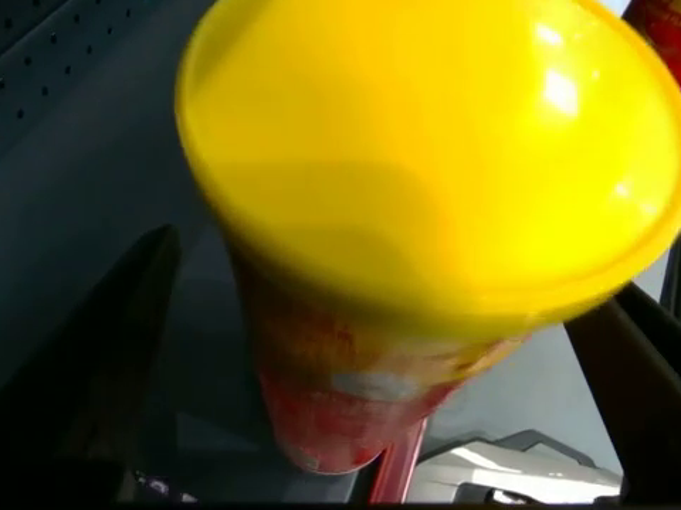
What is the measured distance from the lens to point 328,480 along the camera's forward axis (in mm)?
224

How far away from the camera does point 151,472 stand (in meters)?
0.220

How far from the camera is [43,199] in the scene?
0.291 meters

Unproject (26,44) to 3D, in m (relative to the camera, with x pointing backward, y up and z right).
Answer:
(-0.301, 0.137, -0.204)

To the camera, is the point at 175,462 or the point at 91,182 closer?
the point at 175,462

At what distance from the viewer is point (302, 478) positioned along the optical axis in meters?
0.224

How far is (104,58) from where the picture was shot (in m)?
0.360

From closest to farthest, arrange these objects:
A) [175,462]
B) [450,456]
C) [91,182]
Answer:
[175,462], [91,182], [450,456]

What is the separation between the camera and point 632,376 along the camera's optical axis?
0.092m

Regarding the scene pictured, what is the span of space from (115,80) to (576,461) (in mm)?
1056

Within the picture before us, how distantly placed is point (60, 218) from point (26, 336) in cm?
7.6

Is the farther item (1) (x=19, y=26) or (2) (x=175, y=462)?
(1) (x=19, y=26)

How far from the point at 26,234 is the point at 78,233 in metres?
0.030

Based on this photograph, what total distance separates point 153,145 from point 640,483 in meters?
0.318

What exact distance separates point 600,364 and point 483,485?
93.7 centimetres

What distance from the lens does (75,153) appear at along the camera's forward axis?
0.311 meters

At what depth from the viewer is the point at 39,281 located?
0.263 metres

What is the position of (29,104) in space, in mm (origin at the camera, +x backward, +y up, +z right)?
(-313, 102, -211)

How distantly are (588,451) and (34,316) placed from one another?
1.152 metres

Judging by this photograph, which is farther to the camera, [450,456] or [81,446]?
[450,456]

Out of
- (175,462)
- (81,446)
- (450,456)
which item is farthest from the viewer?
(450,456)

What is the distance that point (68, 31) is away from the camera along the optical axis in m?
0.329

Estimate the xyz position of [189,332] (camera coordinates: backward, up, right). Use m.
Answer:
(-0.256, -0.043, -0.083)
